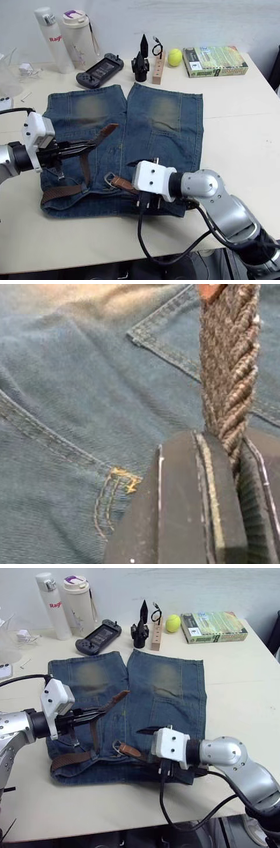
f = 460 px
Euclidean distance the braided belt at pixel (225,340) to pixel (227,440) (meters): 0.02
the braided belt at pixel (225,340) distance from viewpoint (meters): 0.09
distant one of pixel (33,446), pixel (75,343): pixel (75,343)
